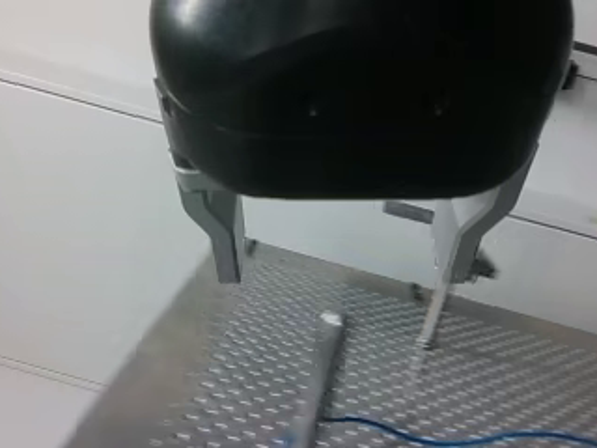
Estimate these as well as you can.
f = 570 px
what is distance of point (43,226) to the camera Maybe 1.26 m.
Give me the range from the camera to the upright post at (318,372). 0.23 m from the camera.
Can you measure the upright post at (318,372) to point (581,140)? I get 1.23 m.
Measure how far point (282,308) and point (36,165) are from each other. roughly 0.87 m
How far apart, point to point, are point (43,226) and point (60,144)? Roughly 0.19 m in a straight line.
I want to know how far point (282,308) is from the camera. Close to 0.57 m.
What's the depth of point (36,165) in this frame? That's 1.22 m.
